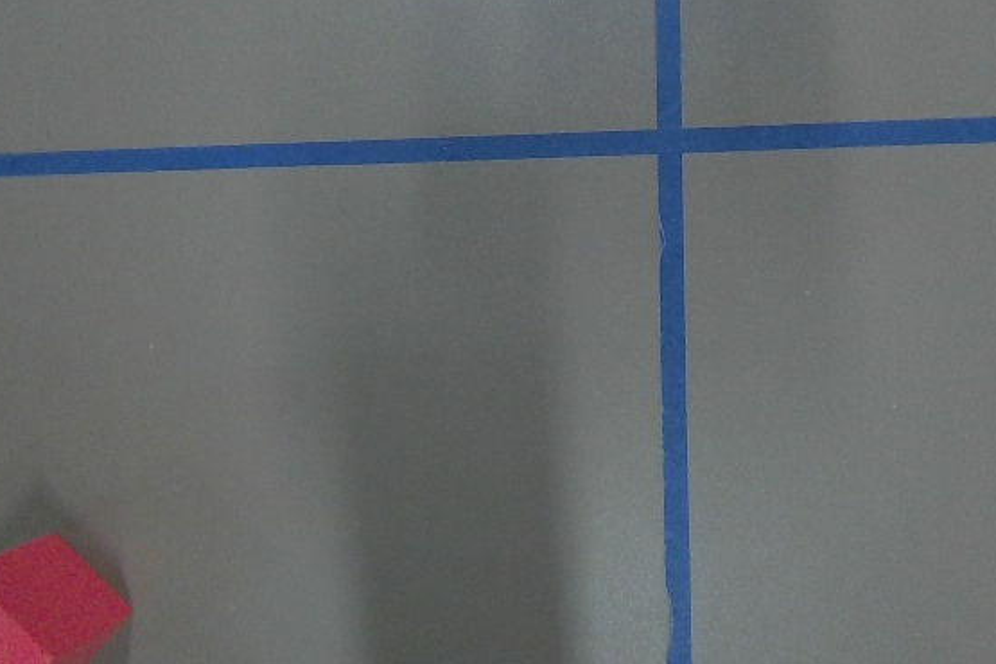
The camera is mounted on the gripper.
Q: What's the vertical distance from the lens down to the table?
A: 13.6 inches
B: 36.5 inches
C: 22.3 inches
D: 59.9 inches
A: A
